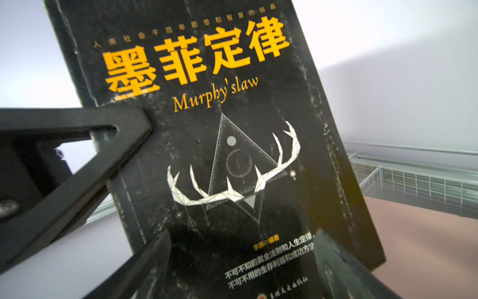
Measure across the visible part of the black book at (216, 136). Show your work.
Real size ≈ 14.2 cm
Opposite edges: (118, 173), (325, 96)
Size in pixels = √((325 - 118)² + (173 - 96)²) = 221 px
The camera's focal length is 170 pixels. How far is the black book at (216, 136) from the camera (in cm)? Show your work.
Depth = focal length × real size / size in pixels = 170 × 14.2 / 221 = 10.9 cm
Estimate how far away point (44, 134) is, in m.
0.091
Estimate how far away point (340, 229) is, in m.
0.116
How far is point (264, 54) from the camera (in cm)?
11.7
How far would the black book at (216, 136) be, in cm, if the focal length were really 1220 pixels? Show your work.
Depth = focal length × real size / size in pixels = 1220 × 14.2 / 221 = 78.4 cm
